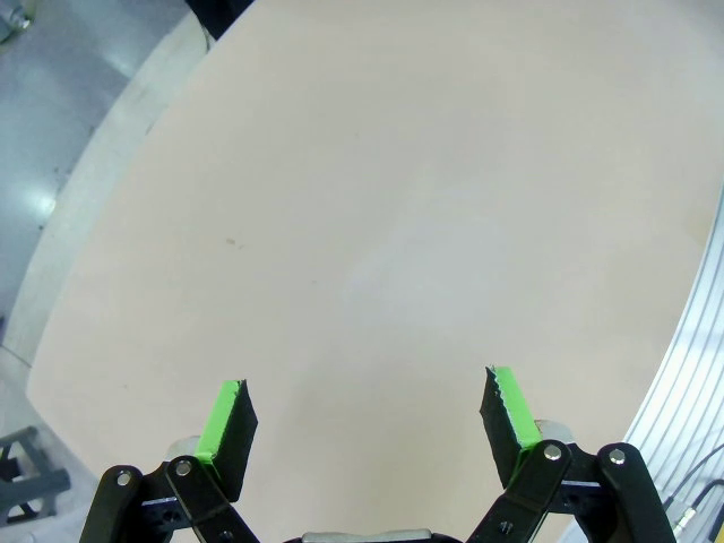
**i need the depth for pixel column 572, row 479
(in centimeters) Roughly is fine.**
8cm

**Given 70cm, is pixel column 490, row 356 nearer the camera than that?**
Yes

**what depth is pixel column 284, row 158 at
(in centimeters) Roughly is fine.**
39cm

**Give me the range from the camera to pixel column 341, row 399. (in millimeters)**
362mm

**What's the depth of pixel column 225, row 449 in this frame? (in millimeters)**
103mm

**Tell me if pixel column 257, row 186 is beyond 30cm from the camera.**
Yes

